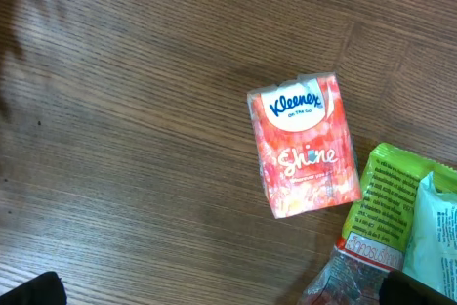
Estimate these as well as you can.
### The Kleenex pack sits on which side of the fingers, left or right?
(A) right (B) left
A

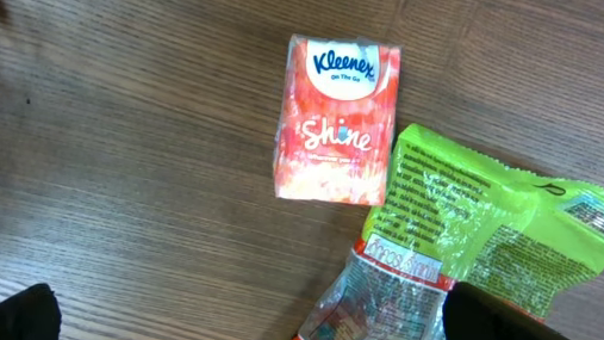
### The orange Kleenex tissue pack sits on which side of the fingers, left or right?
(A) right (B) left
A

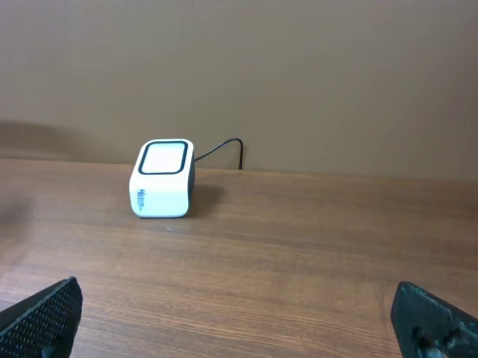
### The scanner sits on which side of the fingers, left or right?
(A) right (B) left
B

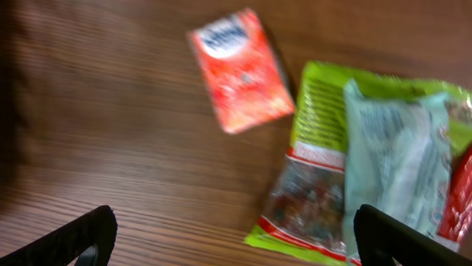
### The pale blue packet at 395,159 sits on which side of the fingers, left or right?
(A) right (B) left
A

